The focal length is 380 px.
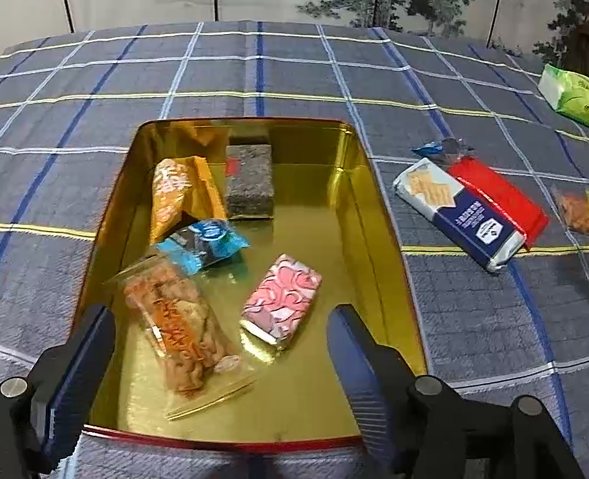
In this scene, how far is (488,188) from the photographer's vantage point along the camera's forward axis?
323 mm

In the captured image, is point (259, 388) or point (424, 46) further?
point (424, 46)

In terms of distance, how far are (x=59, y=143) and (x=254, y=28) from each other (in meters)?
0.394

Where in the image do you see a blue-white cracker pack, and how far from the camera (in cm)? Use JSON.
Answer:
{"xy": [459, 212], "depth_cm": 29.3}

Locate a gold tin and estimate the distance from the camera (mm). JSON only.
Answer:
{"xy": [372, 192], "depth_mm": 256}

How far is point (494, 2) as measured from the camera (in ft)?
3.361

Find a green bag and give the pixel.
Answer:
[576, 98]

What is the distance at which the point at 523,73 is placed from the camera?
591 mm

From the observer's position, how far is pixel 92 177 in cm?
30.2

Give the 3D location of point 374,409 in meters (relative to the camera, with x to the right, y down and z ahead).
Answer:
(0.020, 0.038, 0.080)

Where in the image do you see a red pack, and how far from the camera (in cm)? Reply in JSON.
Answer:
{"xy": [502, 192], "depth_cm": 32.2}

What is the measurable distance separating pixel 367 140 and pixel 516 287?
0.202 meters

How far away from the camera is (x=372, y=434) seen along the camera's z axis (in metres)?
0.078

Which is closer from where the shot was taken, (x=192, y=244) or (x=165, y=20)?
(x=192, y=244)

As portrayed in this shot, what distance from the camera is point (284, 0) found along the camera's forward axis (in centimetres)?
98.7

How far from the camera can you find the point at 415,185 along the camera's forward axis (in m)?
0.308

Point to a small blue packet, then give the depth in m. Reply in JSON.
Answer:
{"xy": [441, 147], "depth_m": 0.351}

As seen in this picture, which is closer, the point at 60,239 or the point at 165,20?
the point at 60,239

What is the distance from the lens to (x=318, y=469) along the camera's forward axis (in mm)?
178

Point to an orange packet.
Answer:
(585,215)

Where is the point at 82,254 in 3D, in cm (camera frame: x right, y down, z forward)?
(-15.4, 1.3, 24.8)

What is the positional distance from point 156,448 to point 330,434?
0.311 feet
